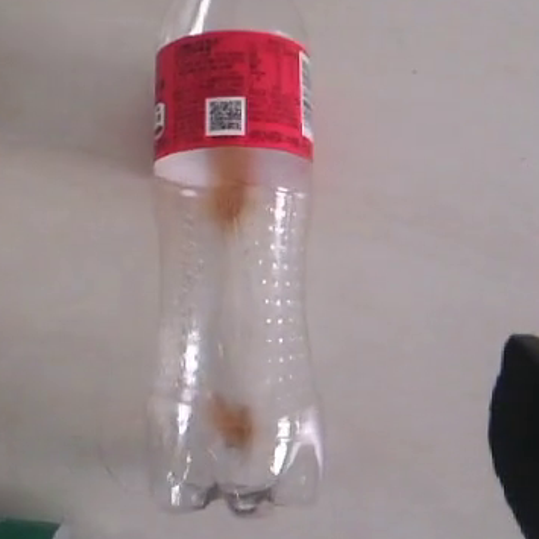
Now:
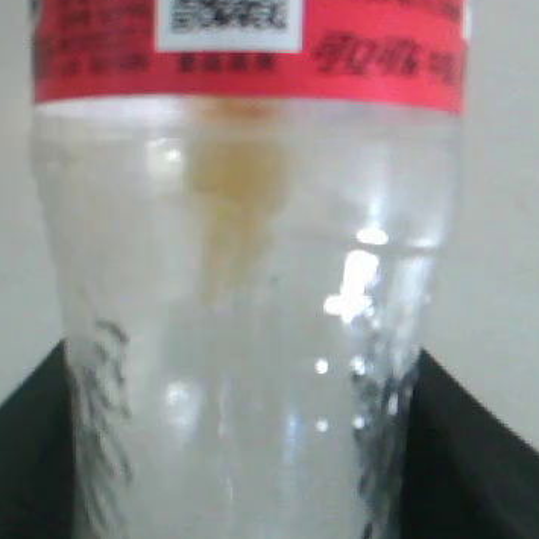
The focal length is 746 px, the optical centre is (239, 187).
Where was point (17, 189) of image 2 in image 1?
[118, 212]
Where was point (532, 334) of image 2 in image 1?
[387, 267]
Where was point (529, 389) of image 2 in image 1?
[389, 296]
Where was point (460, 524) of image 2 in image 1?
on the gripper
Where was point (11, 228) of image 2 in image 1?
[116, 232]
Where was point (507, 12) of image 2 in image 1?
[354, 109]
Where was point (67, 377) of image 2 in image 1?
on the gripper
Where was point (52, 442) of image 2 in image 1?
on the gripper
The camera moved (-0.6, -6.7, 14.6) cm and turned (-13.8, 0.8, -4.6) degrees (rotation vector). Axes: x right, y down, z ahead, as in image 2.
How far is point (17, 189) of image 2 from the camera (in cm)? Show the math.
Same point in image 1: (118, 212)
Lens distortion: small
With the camera's turn undone = (118, 212) rotated by (13.8, -0.8, 4.6) degrees = (110, 19)
Disparity in y = 19 - 189 = -170 px
Pixels from centre = 19 - 187 = -168 px
Depth = (focal length * move down - pixels from centre * move ahead) / disparity = (746 * (-6.7) - (-168) * 14.6) / (-170) = (-4998.2 - (-2452.8)) / (-170) = -2545.4 / (-170) = 15.0 cm
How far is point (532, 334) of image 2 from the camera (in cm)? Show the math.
Same point in image 1: (387, 267)
Lens distortion: small
With the camera's turn undone = (387, 267) rotated by (13.8, -0.8, 4.6) degrees = (377, 98)
Disparity in y = 98 - 334 = -236 px
Pixels from centre = 98 - 187 = -89 px
Depth = (focal length * move down - pixels from centre * move ahead) / disparity = (746 * (-6.7) - (-89) * 14.6) / (-236) = (-4998.2 - (-1299.4)) / (-236) = -3698.8 / (-236) = 15.7 cm
